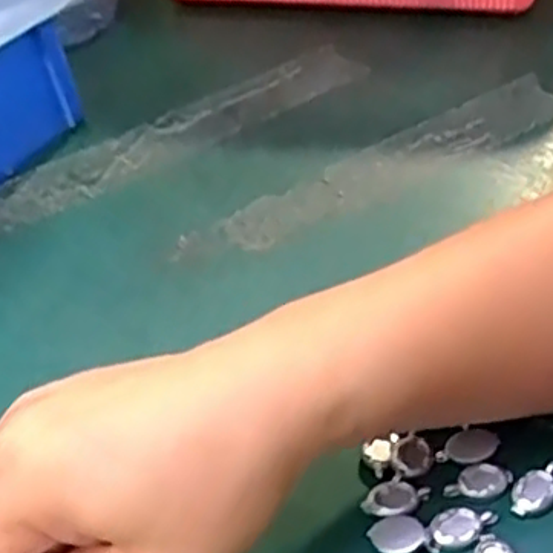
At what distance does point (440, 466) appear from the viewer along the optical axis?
28.8 centimetres

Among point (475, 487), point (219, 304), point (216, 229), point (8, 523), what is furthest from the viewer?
point (216, 229)

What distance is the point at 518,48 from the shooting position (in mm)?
503

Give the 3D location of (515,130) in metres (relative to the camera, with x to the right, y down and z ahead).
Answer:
(0.124, -0.076, 0.440)

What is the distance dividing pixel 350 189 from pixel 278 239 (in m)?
0.049

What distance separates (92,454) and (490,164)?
0.890ft

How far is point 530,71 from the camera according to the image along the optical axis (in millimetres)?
482

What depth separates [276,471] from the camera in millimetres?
229

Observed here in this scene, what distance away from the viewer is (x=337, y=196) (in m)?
0.419

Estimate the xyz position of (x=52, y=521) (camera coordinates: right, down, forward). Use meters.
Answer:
(-0.055, 0.062, 0.225)

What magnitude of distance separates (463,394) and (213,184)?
21.9 cm

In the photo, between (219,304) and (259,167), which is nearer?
(219,304)

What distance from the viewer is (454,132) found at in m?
0.446

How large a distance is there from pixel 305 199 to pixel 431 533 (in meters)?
0.195

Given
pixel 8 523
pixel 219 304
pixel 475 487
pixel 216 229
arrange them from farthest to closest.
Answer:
pixel 216 229, pixel 219 304, pixel 475 487, pixel 8 523

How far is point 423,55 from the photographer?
51.4 centimetres

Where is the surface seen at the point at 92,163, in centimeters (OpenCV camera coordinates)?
(-9.1, -5.7, 46.7)

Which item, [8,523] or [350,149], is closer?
[8,523]

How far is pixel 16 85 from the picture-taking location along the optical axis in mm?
456

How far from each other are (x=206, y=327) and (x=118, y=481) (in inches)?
5.82

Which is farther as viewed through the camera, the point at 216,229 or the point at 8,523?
the point at 216,229

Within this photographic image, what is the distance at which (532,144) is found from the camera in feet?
1.408
